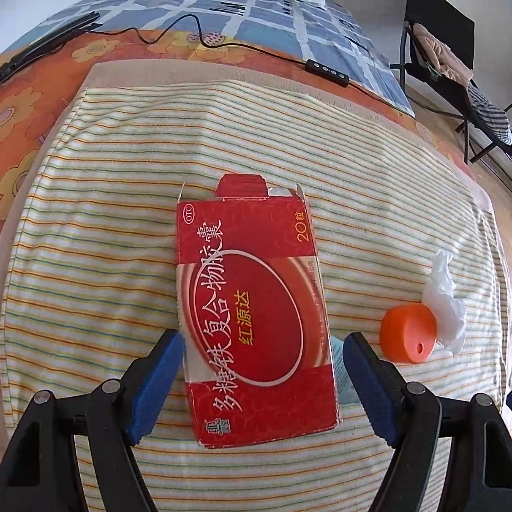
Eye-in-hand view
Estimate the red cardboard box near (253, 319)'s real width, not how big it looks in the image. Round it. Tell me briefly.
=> Around 0.08 m across.
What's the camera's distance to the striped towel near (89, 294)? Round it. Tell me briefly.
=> 0.13 m or so.
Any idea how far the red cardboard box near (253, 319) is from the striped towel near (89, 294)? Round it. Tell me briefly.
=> Estimated: 0.10 m.
